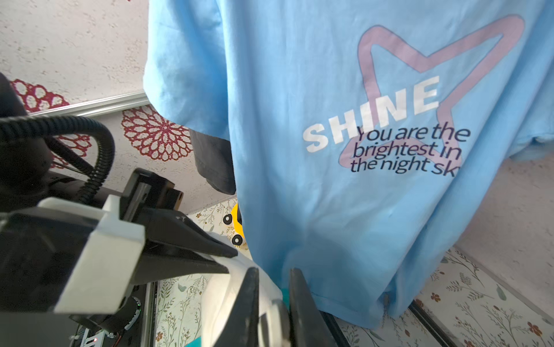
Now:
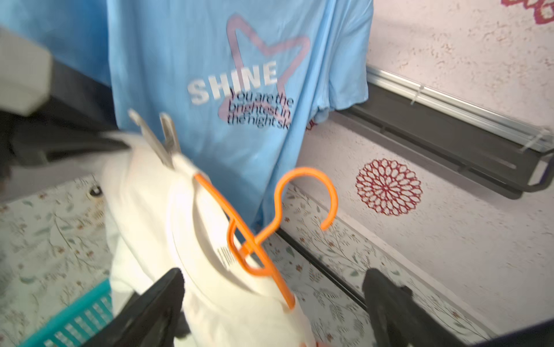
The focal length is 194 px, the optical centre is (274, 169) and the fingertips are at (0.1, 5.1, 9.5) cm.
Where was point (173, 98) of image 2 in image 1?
[286, 150]
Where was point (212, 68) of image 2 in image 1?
[335, 107]
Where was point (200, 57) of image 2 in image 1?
[320, 96]
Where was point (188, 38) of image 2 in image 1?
[306, 77]
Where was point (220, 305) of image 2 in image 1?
out of view
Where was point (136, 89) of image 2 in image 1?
[251, 149]
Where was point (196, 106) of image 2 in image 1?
[313, 154]
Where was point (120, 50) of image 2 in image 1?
[237, 111]
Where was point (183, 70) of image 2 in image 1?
[299, 116]
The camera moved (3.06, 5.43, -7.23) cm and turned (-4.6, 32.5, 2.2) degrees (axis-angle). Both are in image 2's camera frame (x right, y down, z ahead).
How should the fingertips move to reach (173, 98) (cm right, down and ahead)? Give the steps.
Same point in image 1: (286, 150)
Lens distortion: small, but non-square pixels can throw off triangulation
Depth ≈ 27.2 cm
Right of the camera ≈ -14.3 cm
Down from the camera ≈ -9.3 cm
From the fingertips = (right, down, depth) - fingertips = (-14.3, -9.3, 27.2) - (0.1, 5.1, 9.5) = (-14.4, -14.4, 17.7) cm
Between the fingers? no
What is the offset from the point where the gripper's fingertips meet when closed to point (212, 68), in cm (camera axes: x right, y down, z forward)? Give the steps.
Same point in image 1: (335, 107)
Lens distortion: small, but non-square pixels can throw off triangulation
Depth ≈ 27.1 cm
Right of the camera ≈ -8.7 cm
Down from the camera ≈ -13.2 cm
From the fingertips = (right, down, depth) - fingertips = (-8.7, -13.2, 27.1) - (0.1, 5.1, 9.5) = (-8.8, -18.3, 17.6) cm
Between the fingers? no
